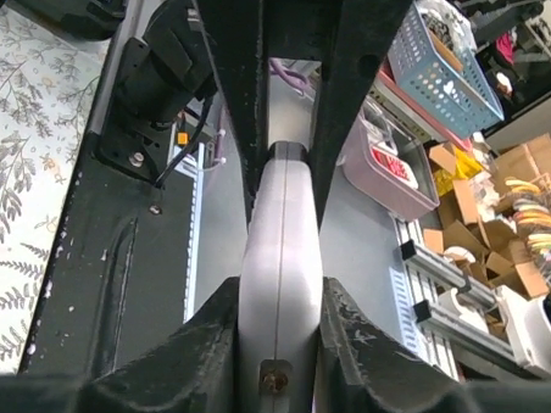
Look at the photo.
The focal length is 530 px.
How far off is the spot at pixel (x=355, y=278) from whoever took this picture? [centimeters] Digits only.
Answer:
69.7
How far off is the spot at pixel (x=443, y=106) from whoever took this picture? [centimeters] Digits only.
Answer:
91.0
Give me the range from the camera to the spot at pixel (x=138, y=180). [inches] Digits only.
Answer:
20.2
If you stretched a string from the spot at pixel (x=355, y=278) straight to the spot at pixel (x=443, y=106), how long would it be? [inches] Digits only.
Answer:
15.4
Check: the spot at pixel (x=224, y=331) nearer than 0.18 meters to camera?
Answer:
Yes.
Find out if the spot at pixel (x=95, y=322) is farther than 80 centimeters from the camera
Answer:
No.
